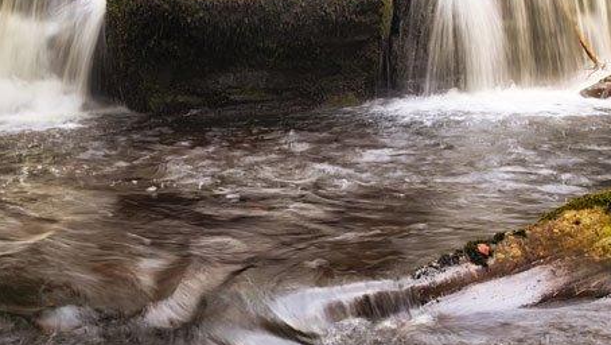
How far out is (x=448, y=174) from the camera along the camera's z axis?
5417mm

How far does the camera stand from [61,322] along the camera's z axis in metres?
2.86

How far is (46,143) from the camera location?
21.2 ft

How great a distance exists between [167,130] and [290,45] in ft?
5.53

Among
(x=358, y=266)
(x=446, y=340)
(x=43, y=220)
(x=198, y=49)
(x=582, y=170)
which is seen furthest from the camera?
(x=198, y=49)

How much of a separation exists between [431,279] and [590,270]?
0.66 meters

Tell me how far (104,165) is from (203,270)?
254 cm

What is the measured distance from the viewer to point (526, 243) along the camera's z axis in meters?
3.18

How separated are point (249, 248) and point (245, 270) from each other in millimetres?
312

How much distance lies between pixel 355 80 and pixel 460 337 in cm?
578

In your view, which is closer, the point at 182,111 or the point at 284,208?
the point at 284,208

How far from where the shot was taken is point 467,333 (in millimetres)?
2788

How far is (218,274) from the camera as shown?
11.3 ft

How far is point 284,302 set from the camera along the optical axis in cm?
312

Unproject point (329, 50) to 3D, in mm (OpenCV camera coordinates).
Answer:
(248, -1368, 7912)

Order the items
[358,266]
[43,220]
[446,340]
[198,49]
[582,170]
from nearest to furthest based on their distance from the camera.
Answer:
[446,340] < [358,266] < [43,220] < [582,170] < [198,49]

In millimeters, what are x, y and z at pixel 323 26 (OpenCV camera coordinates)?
(180, -1580, 7618)

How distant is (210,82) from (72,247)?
4170 mm

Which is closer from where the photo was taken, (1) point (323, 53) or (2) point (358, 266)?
(2) point (358, 266)

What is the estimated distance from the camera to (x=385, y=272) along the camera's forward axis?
11.0 feet

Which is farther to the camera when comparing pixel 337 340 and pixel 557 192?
pixel 557 192

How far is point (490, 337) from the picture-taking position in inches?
109

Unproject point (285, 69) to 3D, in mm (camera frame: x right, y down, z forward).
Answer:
(-235, -1156, 7867)
